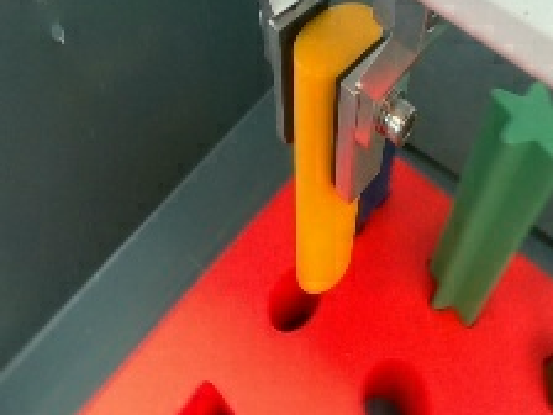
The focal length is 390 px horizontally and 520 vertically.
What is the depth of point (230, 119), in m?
0.353
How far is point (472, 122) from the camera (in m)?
0.314
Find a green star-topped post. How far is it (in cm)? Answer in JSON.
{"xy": [527, 144], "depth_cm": 14.2}
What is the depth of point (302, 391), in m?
0.200
